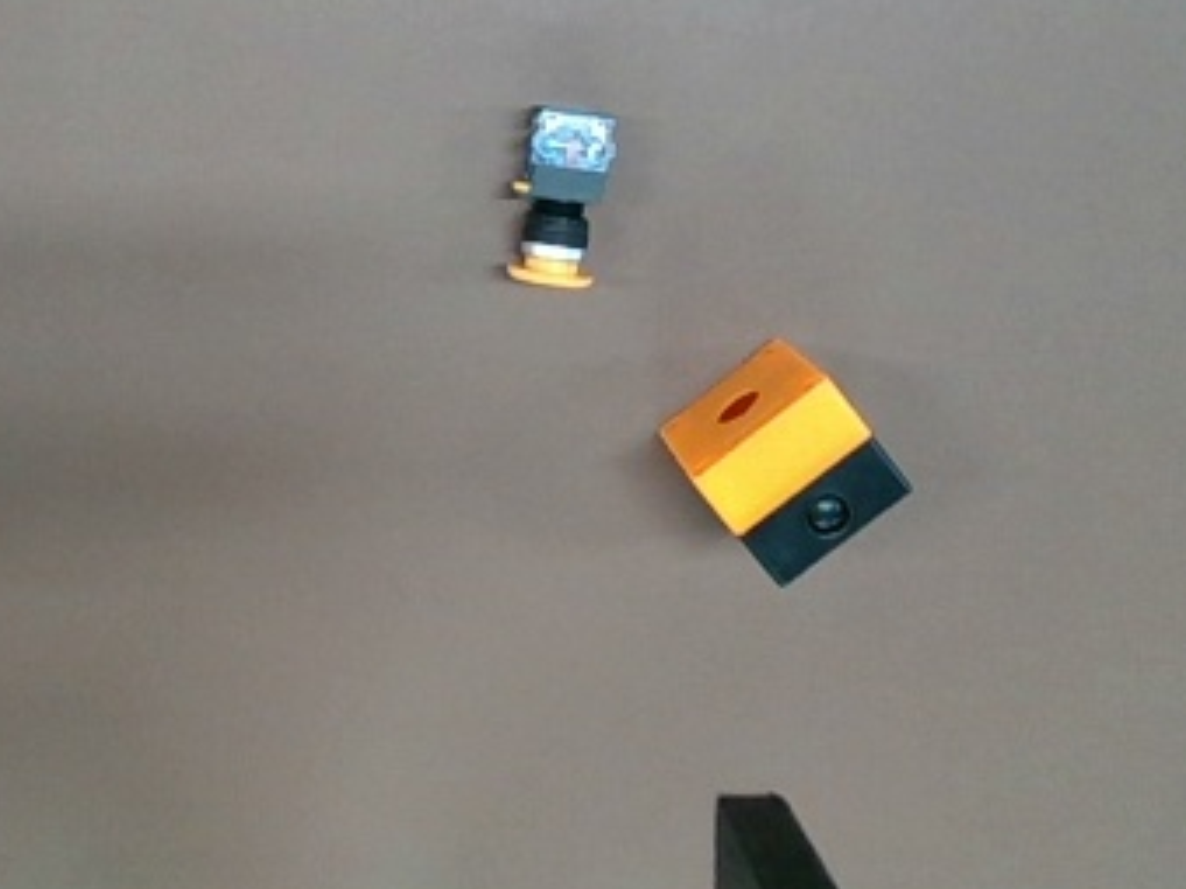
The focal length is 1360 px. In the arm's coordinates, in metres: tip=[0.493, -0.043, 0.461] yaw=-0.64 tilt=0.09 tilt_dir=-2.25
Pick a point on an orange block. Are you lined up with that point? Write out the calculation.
Orange block: pixel (774, 428)
Going straight down, the gripper lands at: (376, 250)
Gap right in the picture ≈ 0.166 m
Gap up in the picture ≈ -0.067 m
Picture right, in the arm's axes = (cos(yaw), sin(yaw)) = (cos(-0.64), sin(-0.64)) = (0.802, -0.597)
Picture up, in the arm's axes = (-sin(yaw), cos(yaw)) = (0.597, 0.802)
Move = gap right * picture right + gap up * picture up = 0.166 * (0.802, -0.597) + (-0.067) * (0.597, 0.802) = (0.093, -0.153) m
Target = tip + move = (0.493, -0.043) + (0.093, -0.153) = (0.586, -0.196) m
Distance to move = sqrt(0.093^2 + (-0.153)^2) = 0.179 m
Lined up (within 0.02 m)? 0.179 >= 0.02, so no
